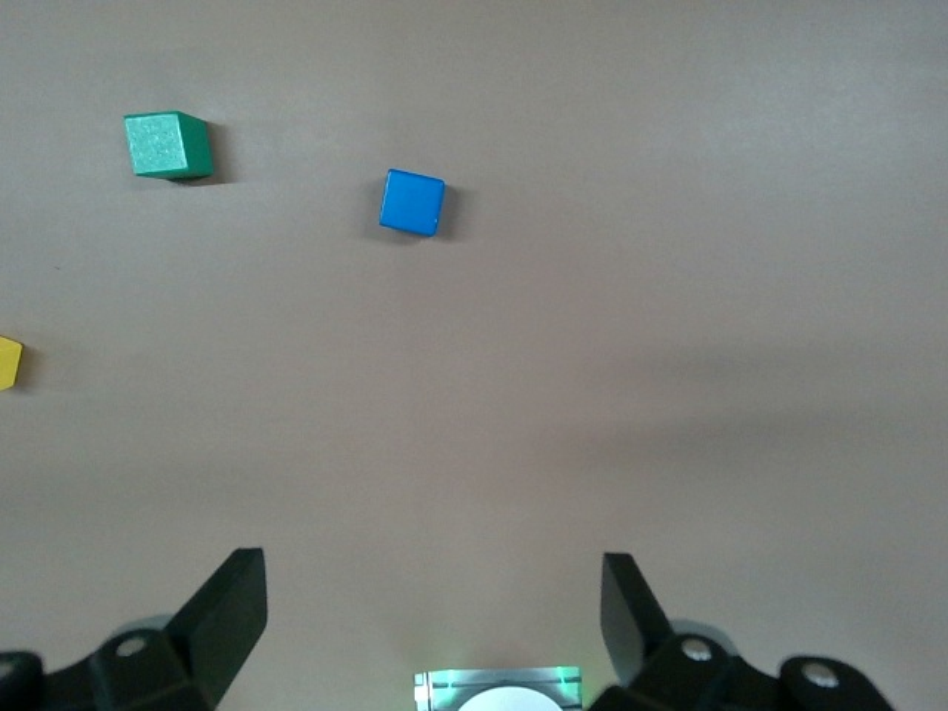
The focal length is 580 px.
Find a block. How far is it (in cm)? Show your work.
Location: (169, 147)
Endpoints: (166, 111), (171, 178)
Apparent span = sqrt((171 - 166)^2 + (178 - 111)^2) = 67 px
Physical span: about 5.4 cm
Distance from the camera = focal length * physical span / apparent span = 580 * 5.4 / 67 = 46.7 cm
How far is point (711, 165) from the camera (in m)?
0.540
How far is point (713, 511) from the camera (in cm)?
62.1
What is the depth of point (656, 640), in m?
0.113
